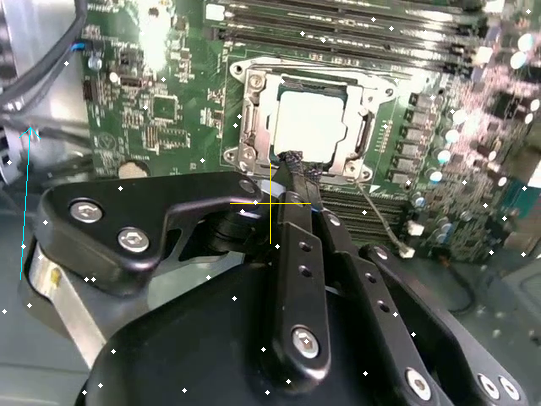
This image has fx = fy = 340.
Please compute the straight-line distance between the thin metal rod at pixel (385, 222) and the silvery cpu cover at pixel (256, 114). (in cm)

approximately 12.0 centimetres

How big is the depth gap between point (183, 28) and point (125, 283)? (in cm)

approximately 12.5 centimetres

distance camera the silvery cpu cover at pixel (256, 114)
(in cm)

approximately 20.9 centimetres

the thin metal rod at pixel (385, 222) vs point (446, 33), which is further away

the thin metal rod at pixel (385, 222)

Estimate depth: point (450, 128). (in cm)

approximately 21.4 centimetres

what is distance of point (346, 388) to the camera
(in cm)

approximately 6.5 centimetres

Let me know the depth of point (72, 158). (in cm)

approximately 24.7 centimetres

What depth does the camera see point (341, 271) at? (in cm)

approximately 9.7 centimetres

